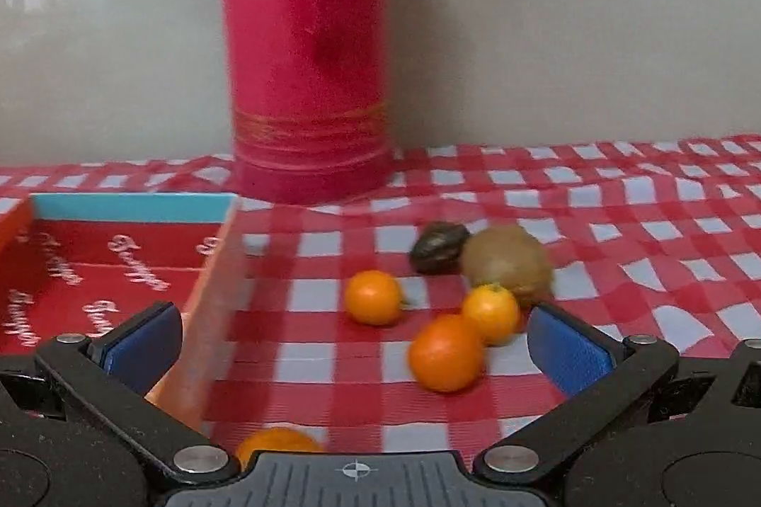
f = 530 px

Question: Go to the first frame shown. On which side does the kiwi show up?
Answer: right

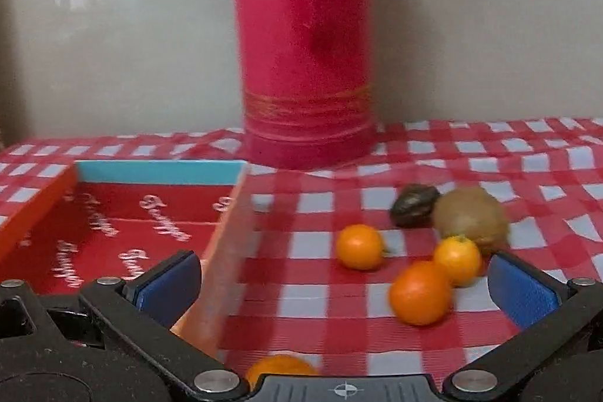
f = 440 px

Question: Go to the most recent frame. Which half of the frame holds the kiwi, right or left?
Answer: right

